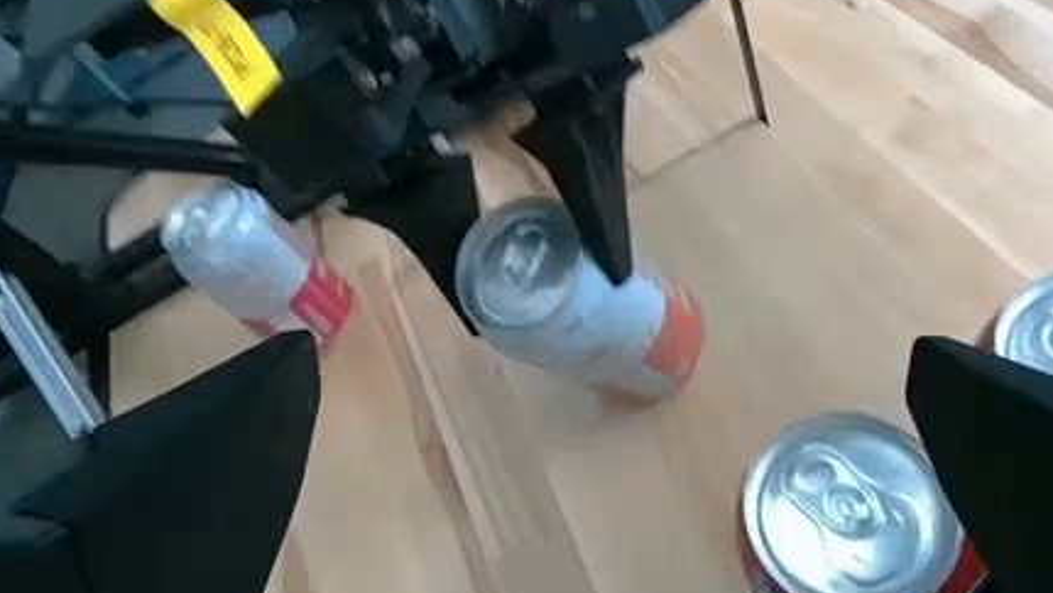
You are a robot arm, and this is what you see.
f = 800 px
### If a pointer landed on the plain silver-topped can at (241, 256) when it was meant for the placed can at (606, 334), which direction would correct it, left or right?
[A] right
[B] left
A

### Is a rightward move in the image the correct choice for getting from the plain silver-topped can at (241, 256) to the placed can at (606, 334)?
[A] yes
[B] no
A

